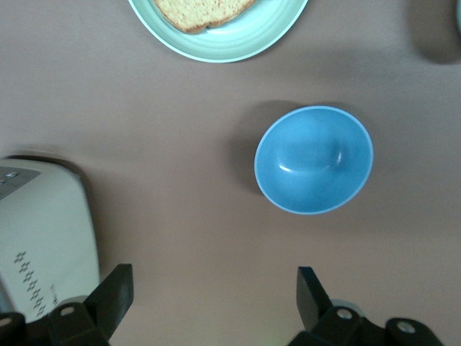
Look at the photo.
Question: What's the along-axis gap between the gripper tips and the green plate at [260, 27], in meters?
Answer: 0.160 meters

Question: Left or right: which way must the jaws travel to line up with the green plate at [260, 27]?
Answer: right

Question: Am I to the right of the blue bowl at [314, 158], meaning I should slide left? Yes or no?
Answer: no

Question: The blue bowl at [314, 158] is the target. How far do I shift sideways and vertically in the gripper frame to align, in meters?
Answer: 0.117 meters to the right, 0.068 meters up

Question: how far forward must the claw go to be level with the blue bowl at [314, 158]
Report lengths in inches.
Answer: 8.3 inches

